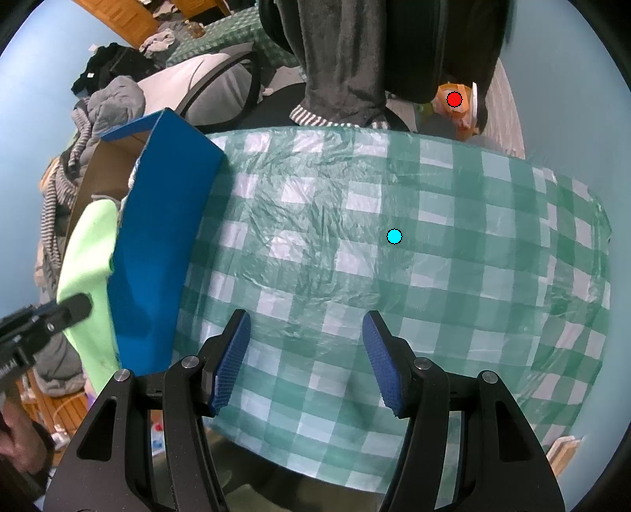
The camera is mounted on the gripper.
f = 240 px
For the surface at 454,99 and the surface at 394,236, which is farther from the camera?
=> the surface at 454,99
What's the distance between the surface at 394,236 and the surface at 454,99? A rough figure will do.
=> about 0.68 m
